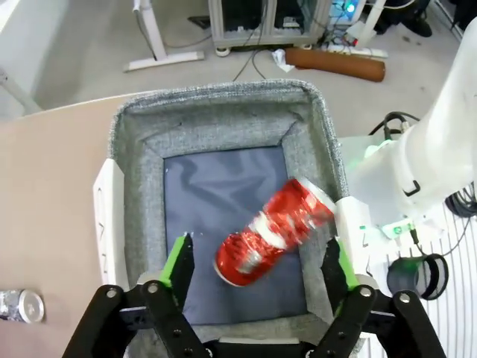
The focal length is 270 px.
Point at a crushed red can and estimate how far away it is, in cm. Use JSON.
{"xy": [300, 206], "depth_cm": 23.8}
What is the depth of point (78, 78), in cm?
144.9
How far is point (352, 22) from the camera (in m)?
1.429
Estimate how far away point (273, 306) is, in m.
0.294
